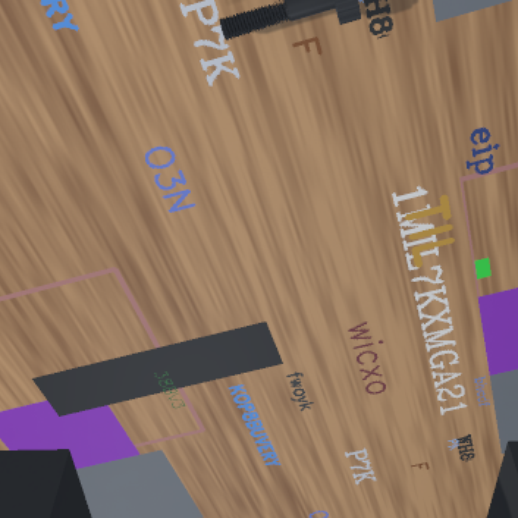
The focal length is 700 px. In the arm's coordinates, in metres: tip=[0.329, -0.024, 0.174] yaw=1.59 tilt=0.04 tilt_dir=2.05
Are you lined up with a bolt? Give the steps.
Bolt: pixel (285, 12)
Where the gripper would land: (269, 108)
Error right in the image ≈ 0.005 m
Error up in the image ≈ 0.030 m
Image right, in the arm's axes = (cos(yaw), sin(yaw)) = (cos(1.59), sin(1.59)) = (-0.019, 1.000)
Image up, in the arm's axes = (-sin(yaw), cos(yaw)) = (-1.000, -0.019)
Move = error right × image right + error up × image up = 0.005 × (-0.019, 1.000) + 0.030 × (-1.000, -0.019) = (-0.030, 0.004) m
Goal = tip + move = (0.329, -0.024) + (-0.030, 0.004) = (0.299, -0.020) m
Distance to move = √((-0.030)² + 0.004²) = 0.030 m
Lined up (within 0.02 m)? 0.030 ≥ 0.02, so no
